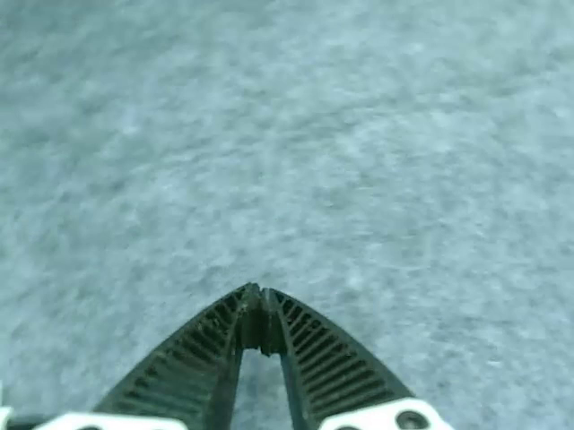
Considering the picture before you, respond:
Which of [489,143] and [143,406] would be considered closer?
[143,406]

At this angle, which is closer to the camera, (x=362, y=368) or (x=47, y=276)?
(x=362, y=368)

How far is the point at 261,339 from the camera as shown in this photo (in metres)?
0.116

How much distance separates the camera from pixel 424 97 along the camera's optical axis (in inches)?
5.93

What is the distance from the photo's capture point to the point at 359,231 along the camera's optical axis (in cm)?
14.2

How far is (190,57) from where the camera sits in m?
0.155

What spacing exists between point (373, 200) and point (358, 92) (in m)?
0.042

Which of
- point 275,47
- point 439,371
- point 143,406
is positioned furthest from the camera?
point 275,47

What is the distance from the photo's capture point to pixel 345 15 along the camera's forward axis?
0.158 meters

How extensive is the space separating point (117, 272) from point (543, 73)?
17.1 centimetres

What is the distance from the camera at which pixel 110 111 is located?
15.2 centimetres

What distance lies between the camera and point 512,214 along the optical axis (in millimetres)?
141

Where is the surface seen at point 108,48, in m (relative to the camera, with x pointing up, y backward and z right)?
(0.064, -0.157, -0.072)

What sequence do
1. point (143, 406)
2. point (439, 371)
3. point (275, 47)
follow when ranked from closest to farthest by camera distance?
point (143, 406)
point (439, 371)
point (275, 47)

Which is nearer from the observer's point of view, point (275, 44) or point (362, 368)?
point (362, 368)

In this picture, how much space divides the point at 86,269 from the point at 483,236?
5.44 inches

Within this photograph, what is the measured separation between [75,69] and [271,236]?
0.100m

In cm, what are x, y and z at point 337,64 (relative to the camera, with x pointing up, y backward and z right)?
(5.8, -15.4, 1.6)

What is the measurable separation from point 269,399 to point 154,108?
11.2 cm

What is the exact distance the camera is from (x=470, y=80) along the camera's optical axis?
0.151m

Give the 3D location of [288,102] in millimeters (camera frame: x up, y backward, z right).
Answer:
(42, -152, -3)

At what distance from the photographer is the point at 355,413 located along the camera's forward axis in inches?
2.96

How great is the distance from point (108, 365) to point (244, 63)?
11.8 centimetres
